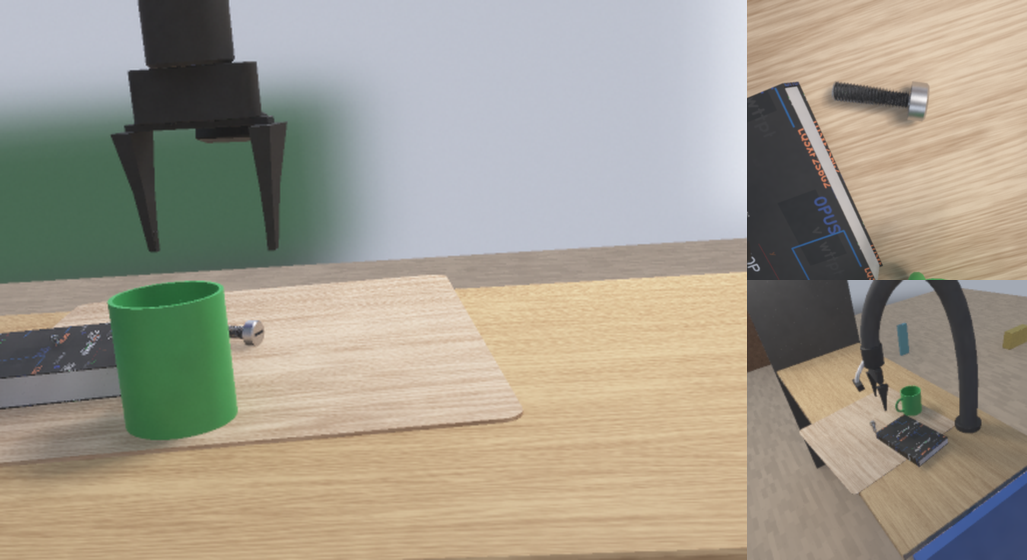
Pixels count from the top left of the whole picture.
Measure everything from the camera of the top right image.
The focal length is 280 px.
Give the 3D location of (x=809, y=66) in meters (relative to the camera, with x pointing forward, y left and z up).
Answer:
(0.176, 0.048, 0.045)

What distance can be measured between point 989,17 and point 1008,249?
0.16 m

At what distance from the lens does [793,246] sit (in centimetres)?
17.8

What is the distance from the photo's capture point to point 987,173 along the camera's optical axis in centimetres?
18.6

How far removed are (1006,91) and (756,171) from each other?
15.8cm

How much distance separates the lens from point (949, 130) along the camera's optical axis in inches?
7.10

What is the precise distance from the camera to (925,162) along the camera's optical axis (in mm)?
186

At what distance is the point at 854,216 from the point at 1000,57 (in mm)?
139

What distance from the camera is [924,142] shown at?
0.18 meters

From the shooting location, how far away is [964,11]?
16.3 cm

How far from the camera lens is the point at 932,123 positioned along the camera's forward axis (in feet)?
0.59

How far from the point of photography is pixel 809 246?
177 mm

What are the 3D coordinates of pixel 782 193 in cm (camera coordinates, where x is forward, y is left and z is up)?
(16.9, 6.2, -3.2)

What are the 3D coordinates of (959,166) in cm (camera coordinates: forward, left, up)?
(18.6, -4.8, -1.8)

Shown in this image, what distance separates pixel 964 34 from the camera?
16.6 cm

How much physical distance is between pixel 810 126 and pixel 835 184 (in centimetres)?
4.0
